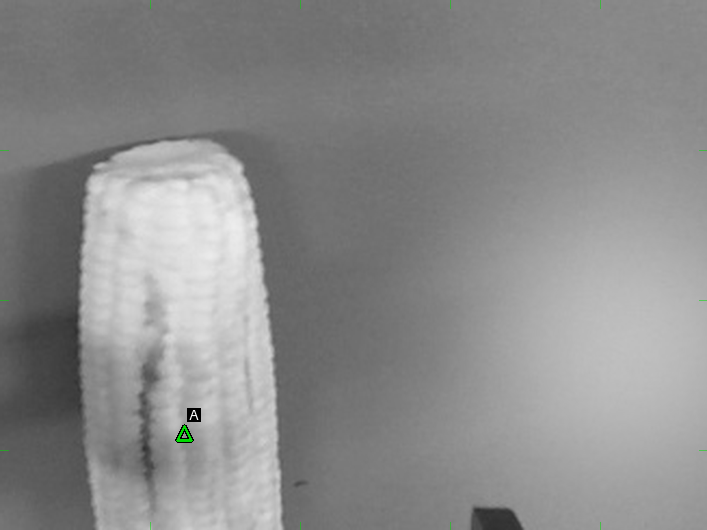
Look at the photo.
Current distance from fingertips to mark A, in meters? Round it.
About 0.03 m straight-line.
